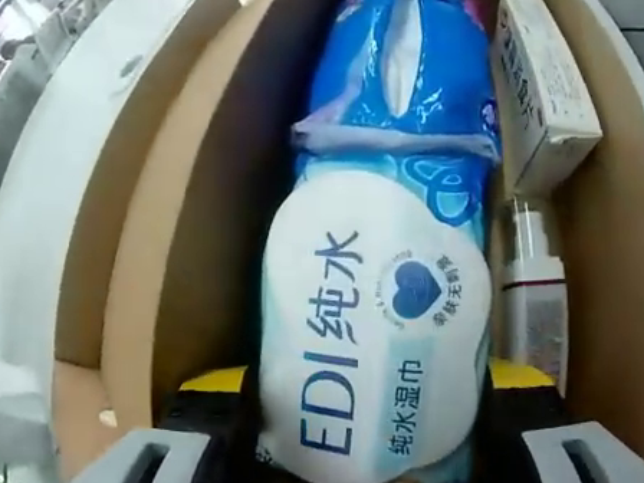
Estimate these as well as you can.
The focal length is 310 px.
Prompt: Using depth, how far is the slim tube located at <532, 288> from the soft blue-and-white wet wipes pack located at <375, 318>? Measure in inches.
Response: 2.9

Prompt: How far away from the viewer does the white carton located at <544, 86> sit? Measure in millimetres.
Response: 91

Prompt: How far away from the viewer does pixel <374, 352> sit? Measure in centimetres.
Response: 8.4

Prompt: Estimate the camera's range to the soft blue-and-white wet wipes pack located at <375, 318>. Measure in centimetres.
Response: 8.6

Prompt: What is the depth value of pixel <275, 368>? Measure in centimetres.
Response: 9.3

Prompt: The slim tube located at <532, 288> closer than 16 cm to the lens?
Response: Yes.

